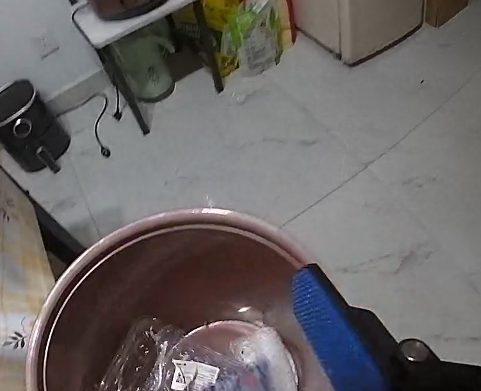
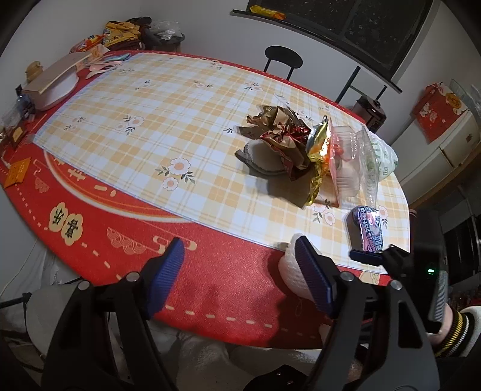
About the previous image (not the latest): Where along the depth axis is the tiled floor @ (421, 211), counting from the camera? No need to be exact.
1.1 m.
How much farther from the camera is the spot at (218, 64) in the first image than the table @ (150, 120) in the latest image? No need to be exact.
1.0 m.
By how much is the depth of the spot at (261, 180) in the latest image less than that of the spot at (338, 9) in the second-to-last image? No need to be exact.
0.9 m.
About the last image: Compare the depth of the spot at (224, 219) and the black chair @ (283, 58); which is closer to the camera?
The spot at (224, 219).
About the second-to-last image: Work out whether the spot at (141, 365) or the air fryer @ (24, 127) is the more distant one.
The air fryer @ (24, 127).
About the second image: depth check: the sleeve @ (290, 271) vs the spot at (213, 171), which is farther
The spot at (213, 171).
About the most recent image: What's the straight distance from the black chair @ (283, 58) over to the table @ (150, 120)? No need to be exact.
1.0 m.
